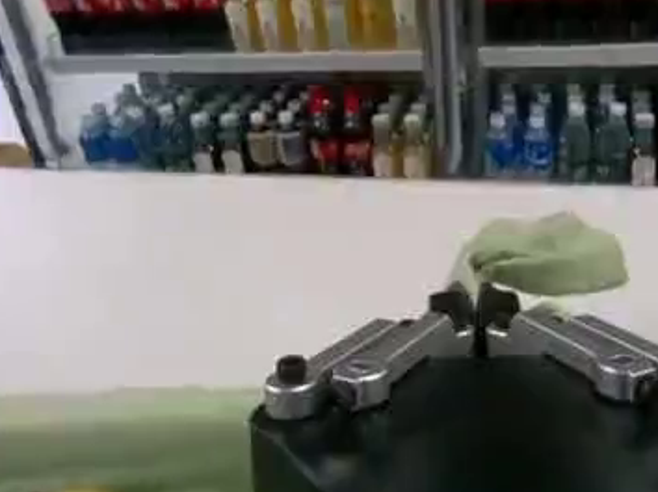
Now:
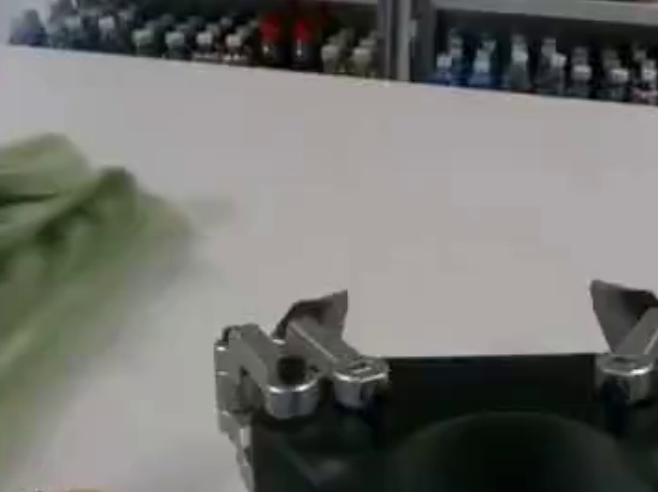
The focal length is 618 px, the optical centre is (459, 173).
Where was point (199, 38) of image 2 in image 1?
[252, 117]
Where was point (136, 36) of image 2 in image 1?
[194, 119]
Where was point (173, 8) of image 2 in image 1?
[228, 88]
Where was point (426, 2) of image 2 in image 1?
[474, 62]
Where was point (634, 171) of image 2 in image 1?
out of view
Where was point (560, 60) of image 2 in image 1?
[620, 108]
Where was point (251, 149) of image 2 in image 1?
[274, 282]
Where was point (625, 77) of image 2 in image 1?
out of view
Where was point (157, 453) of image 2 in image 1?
out of view
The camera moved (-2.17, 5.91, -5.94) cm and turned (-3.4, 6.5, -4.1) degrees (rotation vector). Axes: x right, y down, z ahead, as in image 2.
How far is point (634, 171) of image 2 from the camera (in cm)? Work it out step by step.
Match in image 1: out of view, so can't triangulate
Depth by eye ≈ 48.8 cm
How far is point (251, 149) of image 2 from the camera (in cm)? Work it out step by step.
Match in image 1: (274, 282)
Lens distortion: small
Without the rotation = (274, 282) rotated by (3.4, -6.5, 4.1) degrees = (190, 232)
Shift in y = 232 - 149 = 83 px
Pixels from centre = 232 - 173 = 59 px
Depth = (focal length × move down - pixels from centre × move ahead) / shift = (618 × 5.91 - 59 × (-5.94)) / 83 = (3652.38 - (-350.46)) / 83 = 4002.84 / 83 = 48.2 cm
